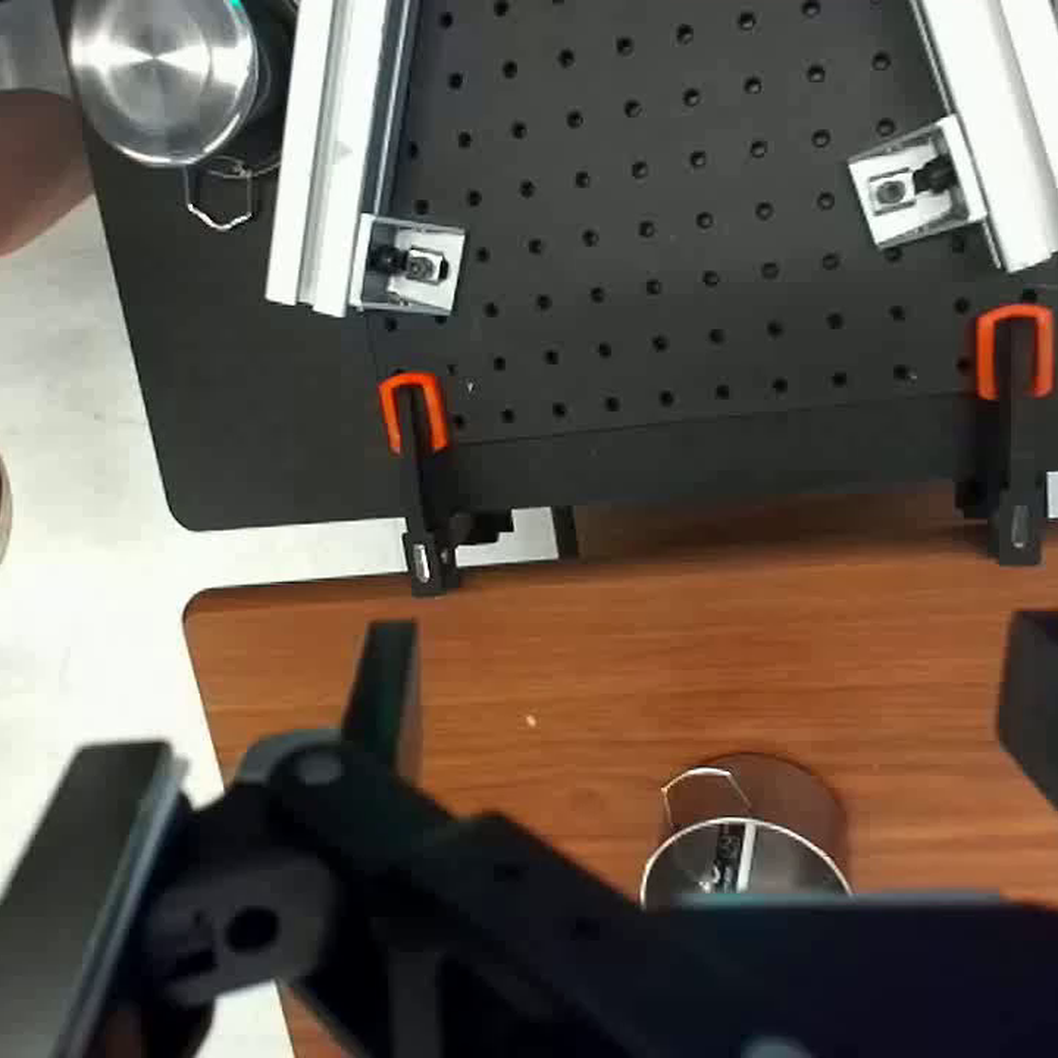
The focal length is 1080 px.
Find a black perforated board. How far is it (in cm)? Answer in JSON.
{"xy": [617, 193], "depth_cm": 48.5}
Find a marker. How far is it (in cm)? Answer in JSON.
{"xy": [732, 860], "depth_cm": 47.1}
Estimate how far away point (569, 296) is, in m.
0.503
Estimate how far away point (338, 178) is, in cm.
48.8
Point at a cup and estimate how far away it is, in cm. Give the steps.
Position in the image: (785, 798)
Endpoints: (662, 831), (847, 819)
Size in the image = sqrt((847 - 662)^2 + (831 - 819)^2) = 185 px
Real size ≈ 9.1 cm
Distance = focal length * real size / size in the image = 1080 * 9.1 / 185 = 53.1 cm
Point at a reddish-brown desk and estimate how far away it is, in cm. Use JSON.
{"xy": [838, 661], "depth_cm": 50.9}
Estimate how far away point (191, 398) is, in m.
0.583
